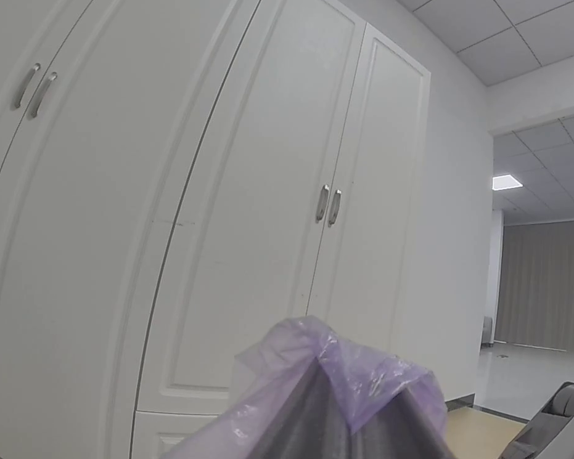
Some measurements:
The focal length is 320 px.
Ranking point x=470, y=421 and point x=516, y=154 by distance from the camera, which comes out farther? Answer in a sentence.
It's point x=516, y=154.
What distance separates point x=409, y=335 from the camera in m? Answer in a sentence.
The depth is 1.86 meters.
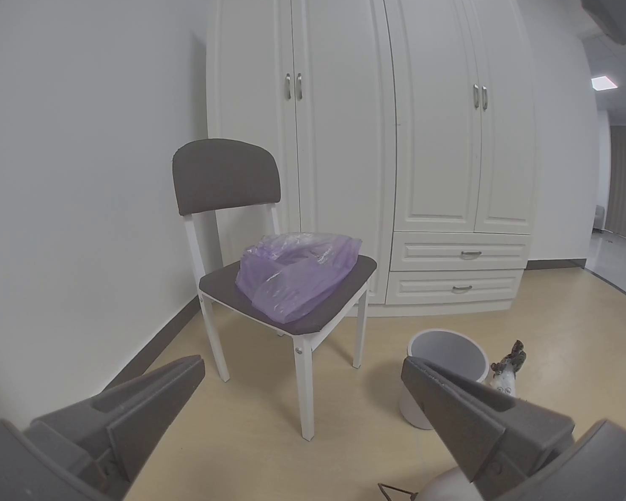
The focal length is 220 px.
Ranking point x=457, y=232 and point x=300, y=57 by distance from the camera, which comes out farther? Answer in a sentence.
It's point x=457, y=232.
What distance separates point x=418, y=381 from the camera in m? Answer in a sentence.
The depth is 0.08 meters.
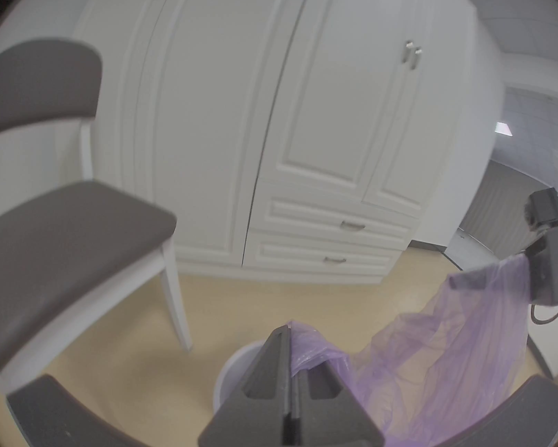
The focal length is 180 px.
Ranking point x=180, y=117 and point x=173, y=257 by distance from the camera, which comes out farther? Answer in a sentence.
It's point x=180, y=117.
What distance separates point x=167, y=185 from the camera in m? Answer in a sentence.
The depth is 0.52 meters.
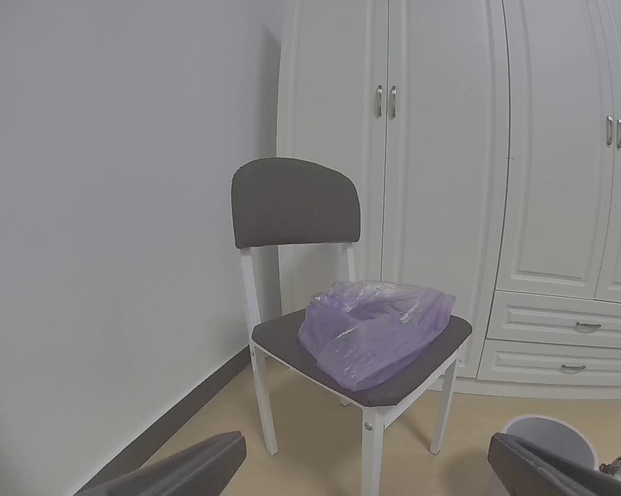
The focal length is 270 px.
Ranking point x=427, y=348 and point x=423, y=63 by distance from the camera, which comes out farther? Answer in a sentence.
It's point x=423, y=63.
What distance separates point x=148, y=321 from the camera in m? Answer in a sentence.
The depth is 0.75 meters.
